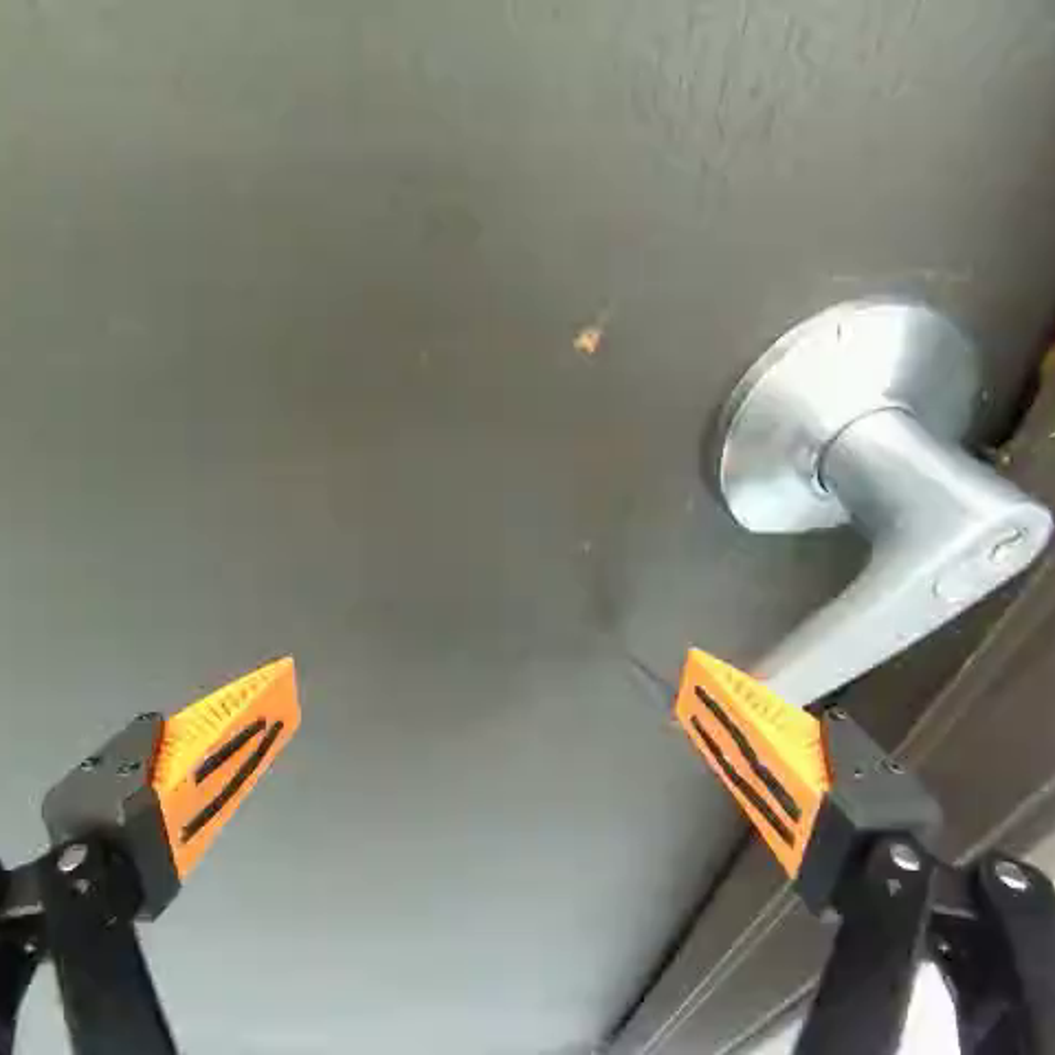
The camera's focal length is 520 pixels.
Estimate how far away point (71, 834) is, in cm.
10.2
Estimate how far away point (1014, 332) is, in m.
0.158
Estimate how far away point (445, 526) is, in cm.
18.8
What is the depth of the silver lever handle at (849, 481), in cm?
14.7
